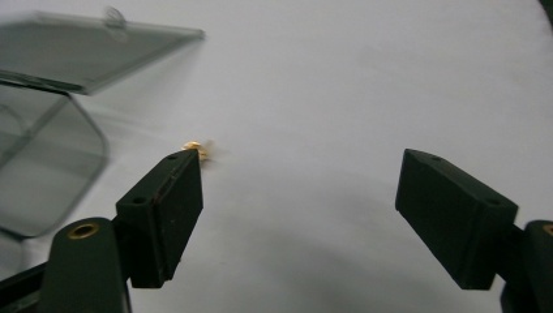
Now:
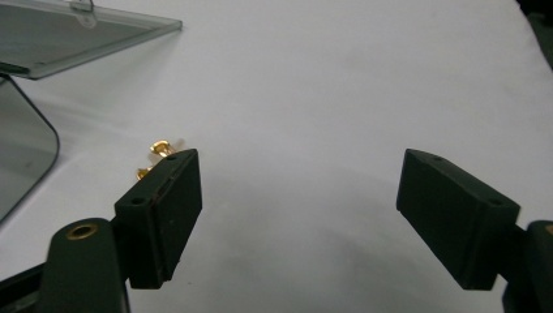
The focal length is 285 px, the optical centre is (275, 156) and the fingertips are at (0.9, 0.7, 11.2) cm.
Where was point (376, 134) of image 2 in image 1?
[386, 133]
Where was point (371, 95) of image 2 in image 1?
[381, 94]
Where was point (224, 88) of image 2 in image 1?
[244, 91]
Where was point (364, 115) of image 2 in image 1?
[375, 114]
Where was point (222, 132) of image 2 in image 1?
[243, 133]
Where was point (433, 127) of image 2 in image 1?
[442, 123]
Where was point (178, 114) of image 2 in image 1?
[204, 117]
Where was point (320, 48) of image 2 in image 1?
[332, 49]
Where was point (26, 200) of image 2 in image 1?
[85, 196]
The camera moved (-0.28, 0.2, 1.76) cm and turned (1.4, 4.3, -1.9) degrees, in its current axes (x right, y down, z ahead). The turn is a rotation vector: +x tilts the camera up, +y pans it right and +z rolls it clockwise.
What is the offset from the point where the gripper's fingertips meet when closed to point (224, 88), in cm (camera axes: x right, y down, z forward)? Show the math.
Same point in image 1: (244, 91)
Lens distortion: small
With the camera's turn undone = (244, 91) rotated by (-1.4, -4.3, 1.9) degrees = (224, 96)
Disparity in y = 96 - 88 = 8 px, too small to triangulate
Depth by eye ≈ 17.1 cm
Right of the camera = (x - centre x) × depth / focal length = (224 - 275) × 17.1 / 285 = -3.1 cm
Down from the camera = (y - centre y) × depth / focal length = (88 - 156) × 17.1 / 285 = -4.1 cm
Offset = (right, down, depth) - fingertips = (-3.1, -4.1, 17.1) - (0.9, 0.7, 11.2) = (-4.0, -4.8, 5.9) cm
Between the fingers? no
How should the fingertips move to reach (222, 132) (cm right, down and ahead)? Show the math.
Same point in image 1: (243, 133)
Lens distortion: small
With the camera's turn undone = (243, 133) rotated by (-1.4, -4.3, 1.9) degrees = (222, 138)
Disparity in y = 138 - 132 = 6 px, too small to triangulate
Depth by eye ≈ 15.1 cm
Right of the camera = (x - centre x) × depth / focal length = (222 - 275) × 15.1 / 285 = -2.8 cm
Down from the camera = (y - centre y) × depth / focal length = (132 - 156) × 15.1 / 285 = -1.3 cm
Offset = (right, down, depth) - fingertips = (-2.8, -1.3, 15.1) - (0.9, 0.7, 11.2) = (-3.7, -2.0, 3.9) cm
Between the fingers? no
